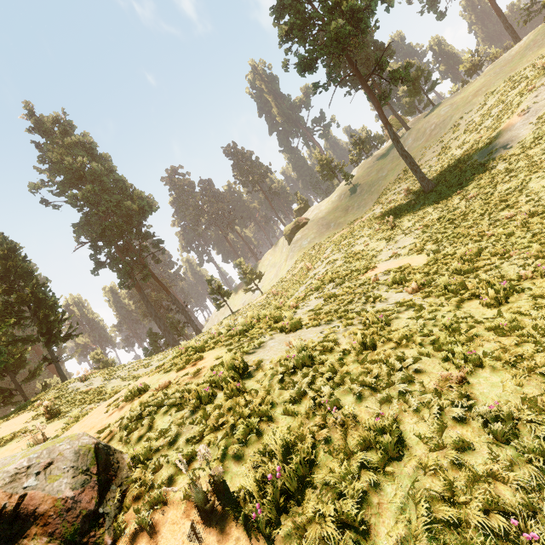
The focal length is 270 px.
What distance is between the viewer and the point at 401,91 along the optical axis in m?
68.3

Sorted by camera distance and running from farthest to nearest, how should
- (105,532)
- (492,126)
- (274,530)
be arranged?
(492,126), (105,532), (274,530)

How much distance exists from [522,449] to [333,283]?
10.4 m

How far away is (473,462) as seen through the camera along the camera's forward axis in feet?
9.87

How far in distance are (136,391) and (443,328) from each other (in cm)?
682

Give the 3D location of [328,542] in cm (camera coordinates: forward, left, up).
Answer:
(268, -55, -266)

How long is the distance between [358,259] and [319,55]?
54.6 feet

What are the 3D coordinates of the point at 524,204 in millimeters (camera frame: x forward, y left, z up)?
(11148, -10330, 2770)

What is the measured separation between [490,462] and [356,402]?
1676mm

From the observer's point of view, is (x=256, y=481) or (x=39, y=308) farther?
(x=39, y=308)

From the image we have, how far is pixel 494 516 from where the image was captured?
2648mm

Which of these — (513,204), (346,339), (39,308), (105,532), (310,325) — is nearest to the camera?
(105,532)

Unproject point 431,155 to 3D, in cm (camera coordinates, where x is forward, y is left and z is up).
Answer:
(2911, -1697, 1251)

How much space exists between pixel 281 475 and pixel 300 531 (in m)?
0.55

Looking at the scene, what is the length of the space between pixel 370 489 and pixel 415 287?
6245 mm

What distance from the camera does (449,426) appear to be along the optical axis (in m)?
3.60

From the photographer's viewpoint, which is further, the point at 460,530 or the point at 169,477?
the point at 169,477

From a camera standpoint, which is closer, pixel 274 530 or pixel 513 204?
pixel 274 530

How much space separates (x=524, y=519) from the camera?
2604 mm

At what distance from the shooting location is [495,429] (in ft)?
10.6

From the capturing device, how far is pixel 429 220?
603 inches

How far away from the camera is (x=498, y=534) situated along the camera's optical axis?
8.45 feet

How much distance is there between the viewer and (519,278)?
6566 millimetres
